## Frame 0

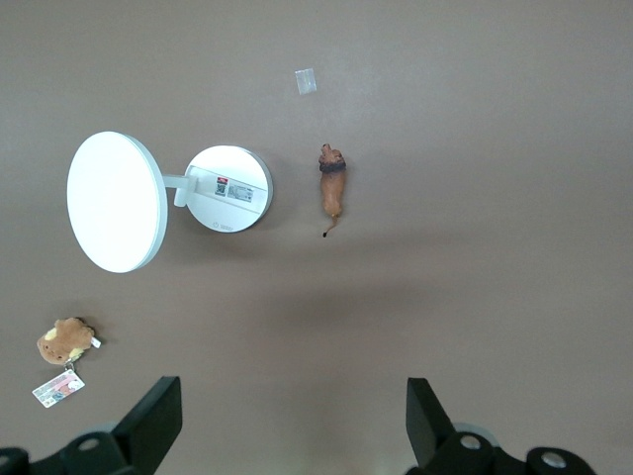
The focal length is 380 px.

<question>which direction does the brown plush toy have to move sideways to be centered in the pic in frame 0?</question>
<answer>right</answer>
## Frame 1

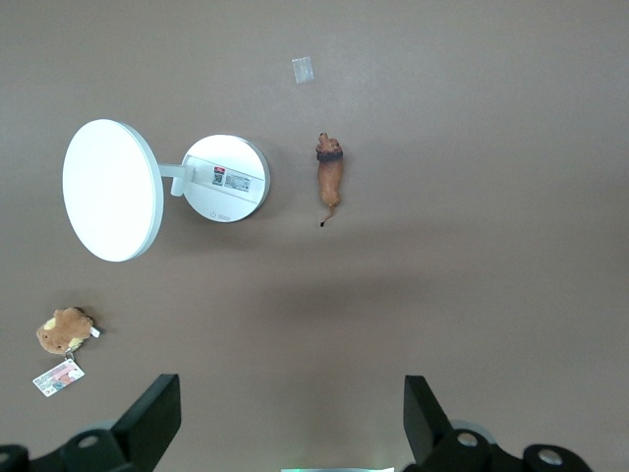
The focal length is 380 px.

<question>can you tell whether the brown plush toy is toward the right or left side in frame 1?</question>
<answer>left</answer>
